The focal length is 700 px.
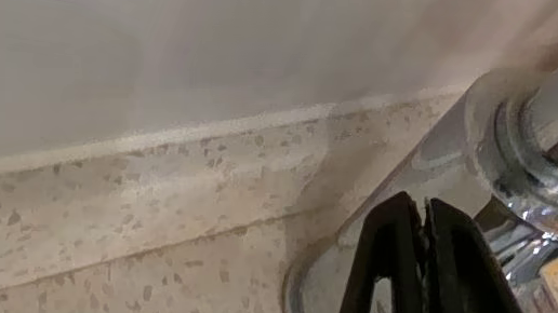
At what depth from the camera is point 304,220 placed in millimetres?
243

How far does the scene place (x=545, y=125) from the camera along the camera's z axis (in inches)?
5.73

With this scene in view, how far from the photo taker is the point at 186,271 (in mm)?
223

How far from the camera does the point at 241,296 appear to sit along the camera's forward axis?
0.223 meters

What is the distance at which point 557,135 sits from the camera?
143 mm
